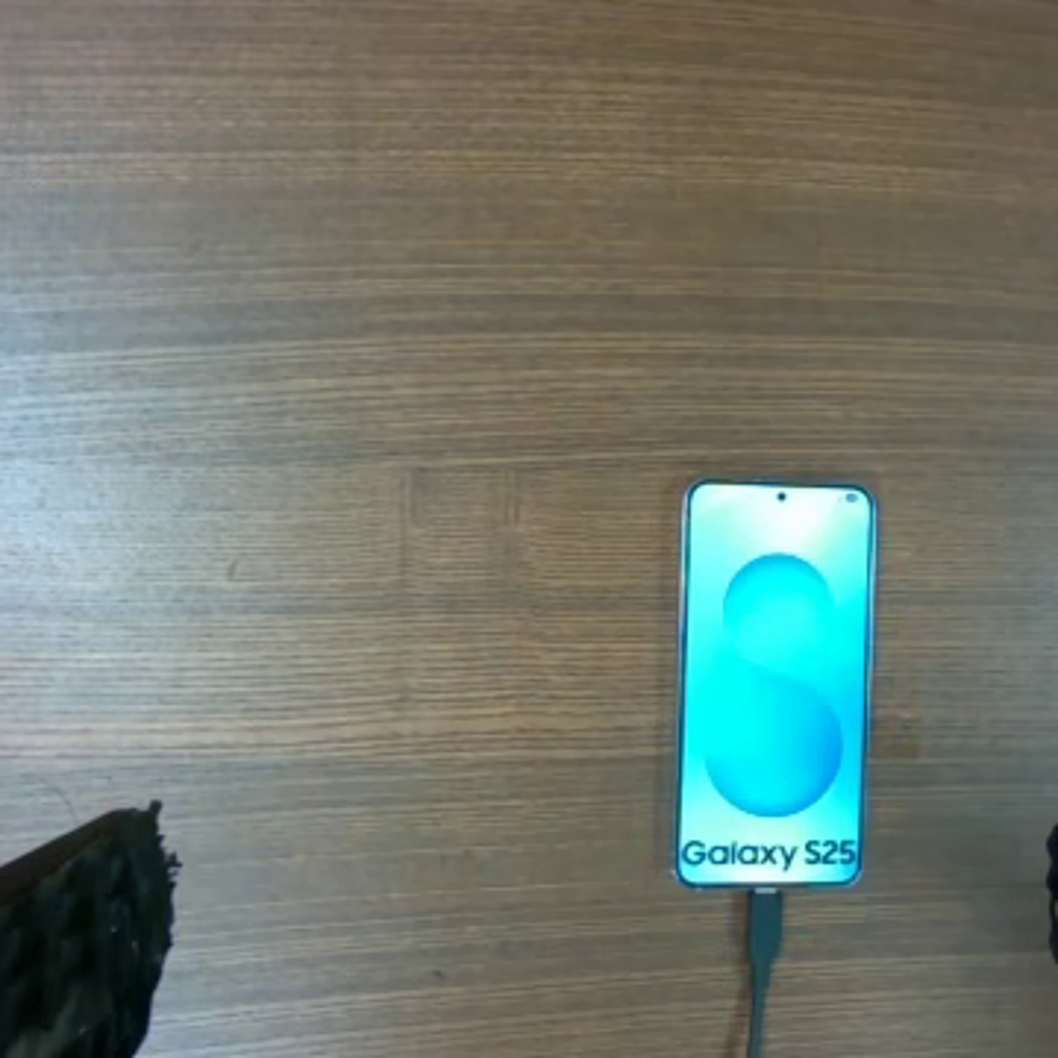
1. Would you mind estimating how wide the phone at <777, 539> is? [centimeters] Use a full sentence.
Width-wise, the phone at <777, 539> comes in at 7.1 centimeters.
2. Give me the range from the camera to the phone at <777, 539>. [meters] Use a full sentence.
In camera coordinates, the phone at <777, 539> has a depth of 0.346 meters.
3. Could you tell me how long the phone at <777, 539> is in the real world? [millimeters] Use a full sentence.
Measured end to end, the phone at <777, 539> is approximately 145 millimeters.
